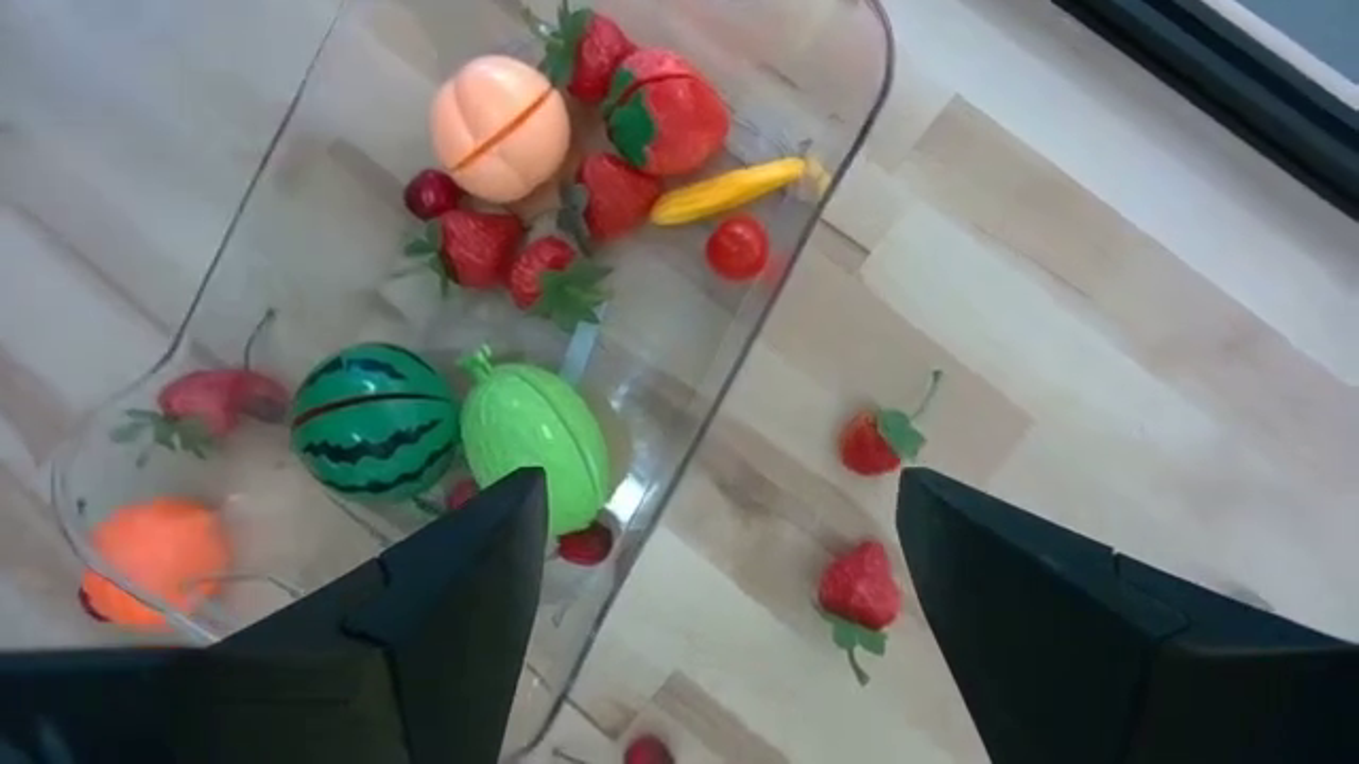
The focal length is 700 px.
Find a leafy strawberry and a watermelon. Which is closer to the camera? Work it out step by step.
Leafy strawberry: pixel (559, 289), depth ≈ 27.9 cm
Watermelon: pixel (374, 404), depth ≈ 24.6 cm
Compare the depths: 24.6 < 27.9
Closer to the camera: watermelon
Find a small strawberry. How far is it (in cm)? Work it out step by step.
Position in the image: (856, 593)
Edges: (843, 557), (884, 653)
Apparent size = √((884 − 843)² + (653 − 557)²) = 104 px
Real size ≈ 3.8 cm
Distance from the camera = focal length × real size / apparent size = 700 × 3.8 / 104 = 25.6 cm
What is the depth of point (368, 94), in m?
0.308
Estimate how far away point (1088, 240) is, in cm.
28.3
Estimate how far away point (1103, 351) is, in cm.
28.3
